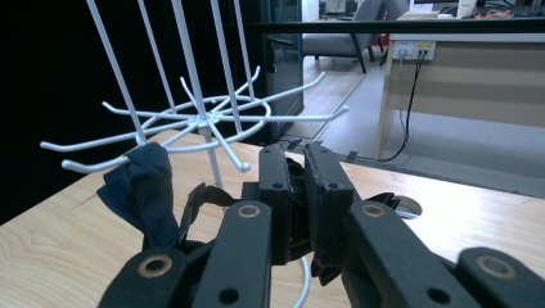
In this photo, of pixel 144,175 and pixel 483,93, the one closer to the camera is pixel 144,175.
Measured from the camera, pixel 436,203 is 0.395 metres away.
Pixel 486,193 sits 0.406 metres from the camera.
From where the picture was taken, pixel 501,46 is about 1.086 metres away.
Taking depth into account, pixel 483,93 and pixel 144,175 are 1.468 metres apart.
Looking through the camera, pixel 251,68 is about 1.411 metres away.
